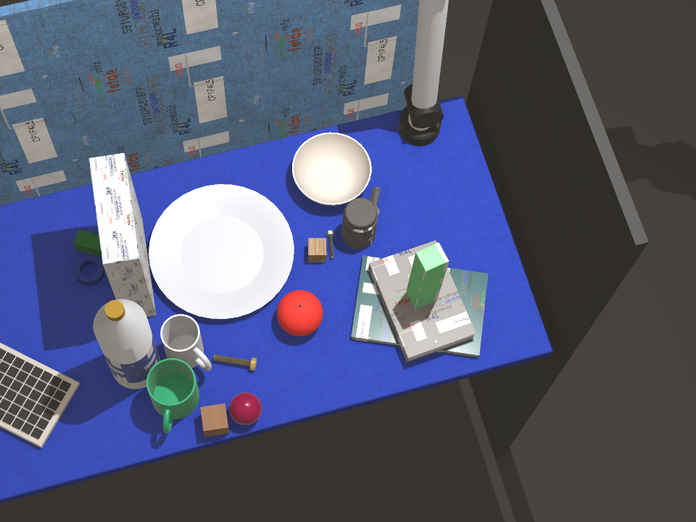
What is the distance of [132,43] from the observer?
255.8 cm

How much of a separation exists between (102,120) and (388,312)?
2.720ft

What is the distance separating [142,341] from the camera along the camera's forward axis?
7.053 feet

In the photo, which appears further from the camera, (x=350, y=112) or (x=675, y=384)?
(x=675, y=384)

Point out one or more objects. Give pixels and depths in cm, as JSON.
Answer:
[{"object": "mug", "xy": [183, 338], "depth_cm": 238.1}, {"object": "box", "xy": [427, 275], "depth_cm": 221.9}]

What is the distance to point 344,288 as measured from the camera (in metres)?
2.43

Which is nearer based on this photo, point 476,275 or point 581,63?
point 476,275

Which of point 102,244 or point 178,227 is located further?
point 178,227

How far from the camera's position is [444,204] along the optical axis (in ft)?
8.20

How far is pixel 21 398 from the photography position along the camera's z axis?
231.7 centimetres

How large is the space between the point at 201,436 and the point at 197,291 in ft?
0.88

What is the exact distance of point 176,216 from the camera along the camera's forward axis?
245.3 cm

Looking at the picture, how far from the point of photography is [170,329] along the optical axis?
7.624 feet

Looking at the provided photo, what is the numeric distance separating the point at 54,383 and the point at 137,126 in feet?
2.45

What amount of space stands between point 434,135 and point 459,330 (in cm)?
39.5

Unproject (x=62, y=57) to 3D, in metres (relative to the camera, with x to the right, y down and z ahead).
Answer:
(-0.547, -0.390, 2.534)

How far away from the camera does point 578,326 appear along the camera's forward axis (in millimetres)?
2276

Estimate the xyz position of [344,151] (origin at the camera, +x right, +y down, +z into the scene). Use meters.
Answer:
(-0.006, -0.207, 2.510)
